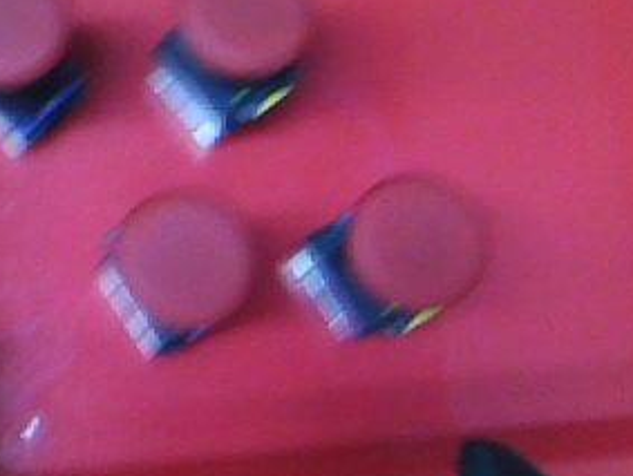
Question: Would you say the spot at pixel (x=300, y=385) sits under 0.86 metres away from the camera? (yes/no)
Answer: yes

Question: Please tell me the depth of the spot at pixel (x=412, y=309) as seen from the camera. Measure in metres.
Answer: 0.30 metres

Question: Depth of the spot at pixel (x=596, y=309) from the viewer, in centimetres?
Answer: 39 centimetres

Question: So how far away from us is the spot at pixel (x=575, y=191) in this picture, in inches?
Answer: 16 inches

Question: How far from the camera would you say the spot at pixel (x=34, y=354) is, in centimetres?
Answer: 34 centimetres

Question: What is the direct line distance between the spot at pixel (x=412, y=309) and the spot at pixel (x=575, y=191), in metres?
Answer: 0.12 metres

